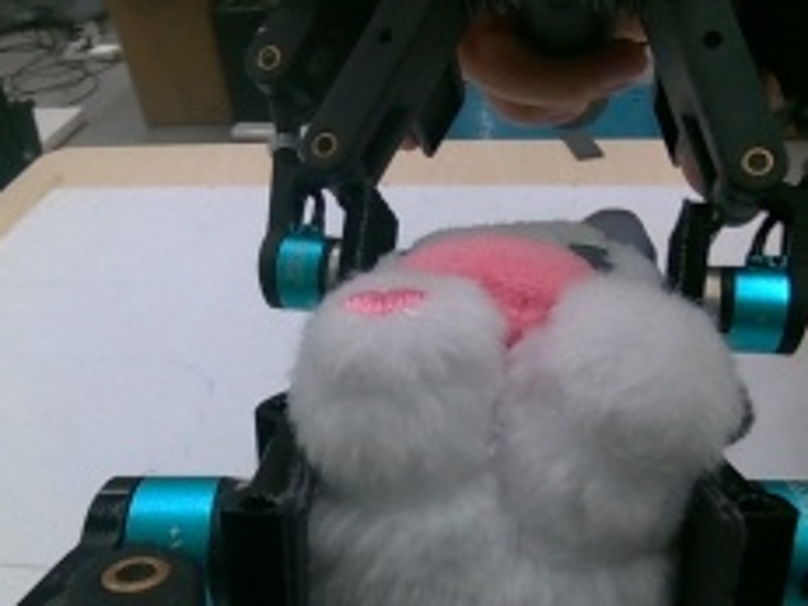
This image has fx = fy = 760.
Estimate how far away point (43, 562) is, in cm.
30.9
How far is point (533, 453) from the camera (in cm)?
7.1
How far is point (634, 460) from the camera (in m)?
0.071
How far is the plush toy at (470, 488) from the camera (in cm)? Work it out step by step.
True size ≈ 4.1 cm
Opposite edges: (311, 505), (715, 463)
Size in the image = √((715 - 311)² + (505 - 463)²) = 406 px
Distance = focal length · true size / size in the image = 760 · 4.1 / 406 = 7.7 cm
